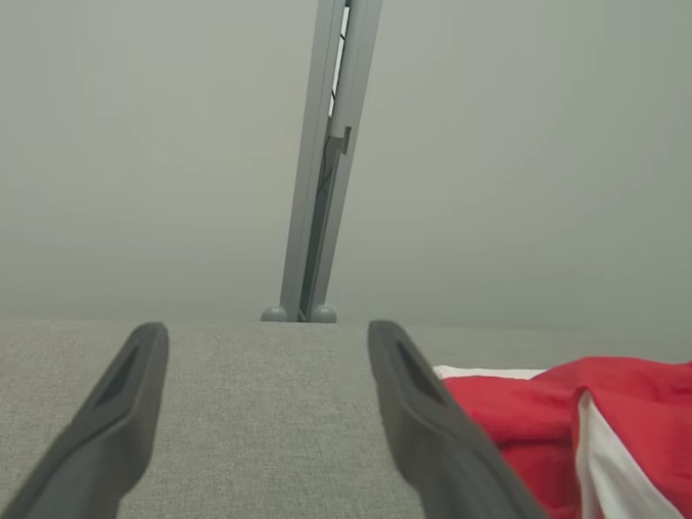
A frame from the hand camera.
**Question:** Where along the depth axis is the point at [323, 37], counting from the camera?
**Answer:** about 24.0 in

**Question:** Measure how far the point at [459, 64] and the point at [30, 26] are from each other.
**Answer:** about 19.9 in

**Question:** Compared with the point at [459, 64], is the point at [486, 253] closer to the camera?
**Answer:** no

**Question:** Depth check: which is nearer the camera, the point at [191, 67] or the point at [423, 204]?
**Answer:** the point at [191, 67]

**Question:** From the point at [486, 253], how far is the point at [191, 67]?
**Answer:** about 19.0 in

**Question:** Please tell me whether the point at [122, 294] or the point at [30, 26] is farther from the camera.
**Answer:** the point at [122, 294]

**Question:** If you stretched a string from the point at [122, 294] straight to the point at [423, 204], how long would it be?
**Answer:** about 17.3 in

